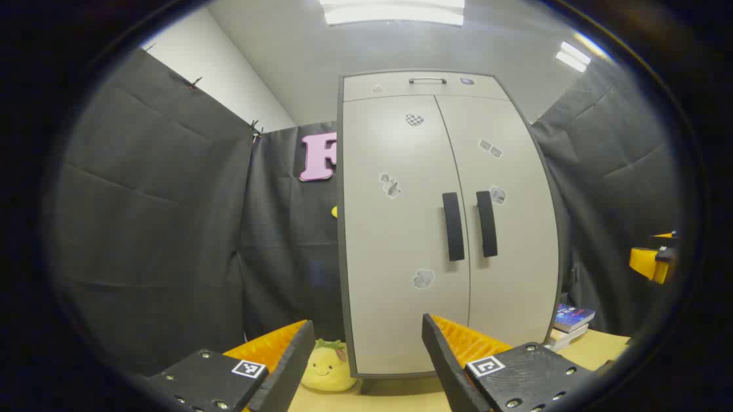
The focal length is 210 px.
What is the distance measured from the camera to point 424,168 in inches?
17.83

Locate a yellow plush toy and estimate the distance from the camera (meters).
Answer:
(328,367), 0.444 meters

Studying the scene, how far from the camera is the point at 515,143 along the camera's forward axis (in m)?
0.430

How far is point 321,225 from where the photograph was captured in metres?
0.985

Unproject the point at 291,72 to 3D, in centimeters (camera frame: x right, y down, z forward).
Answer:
(-77.7, -160.6, 167.3)

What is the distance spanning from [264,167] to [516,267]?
123.4 cm

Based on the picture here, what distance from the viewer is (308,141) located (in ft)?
3.724

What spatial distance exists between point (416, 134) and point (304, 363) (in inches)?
20.60

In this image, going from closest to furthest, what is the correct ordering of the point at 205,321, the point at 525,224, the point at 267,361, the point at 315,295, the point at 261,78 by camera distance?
the point at 267,361
the point at 525,224
the point at 205,321
the point at 315,295
the point at 261,78

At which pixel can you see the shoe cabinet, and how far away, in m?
(448,227), 0.389 m

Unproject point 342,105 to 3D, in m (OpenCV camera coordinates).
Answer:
(-0.069, -0.334, 0.543)

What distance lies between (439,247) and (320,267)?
68.5 centimetres

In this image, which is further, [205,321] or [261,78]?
[261,78]

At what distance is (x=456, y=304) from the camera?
373mm

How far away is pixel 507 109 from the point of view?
18.02 inches

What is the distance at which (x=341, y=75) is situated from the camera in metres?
0.592

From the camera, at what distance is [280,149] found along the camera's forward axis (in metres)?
1.127

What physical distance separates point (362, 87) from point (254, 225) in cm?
87.7

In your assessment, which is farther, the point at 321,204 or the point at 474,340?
the point at 321,204
